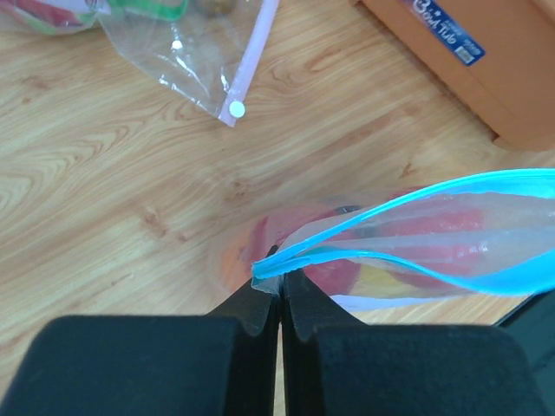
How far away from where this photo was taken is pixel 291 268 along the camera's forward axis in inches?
4.67

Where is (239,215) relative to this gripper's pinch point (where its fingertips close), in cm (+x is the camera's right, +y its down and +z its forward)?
(-4.4, -1.5, 20.0)

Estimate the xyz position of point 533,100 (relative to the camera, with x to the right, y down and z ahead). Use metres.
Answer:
(0.240, -0.105, 0.320)

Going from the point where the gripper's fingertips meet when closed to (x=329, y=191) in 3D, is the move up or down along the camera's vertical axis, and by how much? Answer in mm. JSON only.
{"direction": "up", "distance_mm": 42}

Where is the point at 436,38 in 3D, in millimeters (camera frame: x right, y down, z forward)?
(157, -177, 344)

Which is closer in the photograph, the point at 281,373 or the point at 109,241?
the point at 281,373

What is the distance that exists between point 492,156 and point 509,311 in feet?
0.606

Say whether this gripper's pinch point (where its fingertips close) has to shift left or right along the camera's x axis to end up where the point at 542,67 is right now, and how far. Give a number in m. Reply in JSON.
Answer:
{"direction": "right", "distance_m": 0.225}

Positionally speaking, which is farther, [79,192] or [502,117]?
[502,117]

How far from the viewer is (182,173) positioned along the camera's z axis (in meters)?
0.344

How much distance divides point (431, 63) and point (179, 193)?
31.2cm

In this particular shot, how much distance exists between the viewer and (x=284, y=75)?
376 millimetres

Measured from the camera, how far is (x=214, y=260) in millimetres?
339

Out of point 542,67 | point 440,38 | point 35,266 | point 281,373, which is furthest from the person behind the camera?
point 440,38

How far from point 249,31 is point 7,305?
34.5 centimetres

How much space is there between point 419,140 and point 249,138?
0.199m

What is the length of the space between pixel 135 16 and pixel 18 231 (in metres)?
0.226

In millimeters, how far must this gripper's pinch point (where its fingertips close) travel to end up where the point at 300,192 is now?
218

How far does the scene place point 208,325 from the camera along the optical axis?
33mm

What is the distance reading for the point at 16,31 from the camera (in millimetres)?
334

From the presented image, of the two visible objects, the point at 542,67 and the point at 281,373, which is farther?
the point at 542,67

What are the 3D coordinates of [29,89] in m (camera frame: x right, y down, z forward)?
(-0.250, -0.119, 0.329)

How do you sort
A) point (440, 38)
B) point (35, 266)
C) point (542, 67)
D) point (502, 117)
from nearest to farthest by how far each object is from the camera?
point (542, 67), point (35, 266), point (440, 38), point (502, 117)

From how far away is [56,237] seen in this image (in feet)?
1.039

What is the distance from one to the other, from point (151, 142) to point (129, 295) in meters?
0.152

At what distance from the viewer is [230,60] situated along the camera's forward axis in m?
0.327

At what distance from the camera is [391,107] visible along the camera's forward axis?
1.293 feet
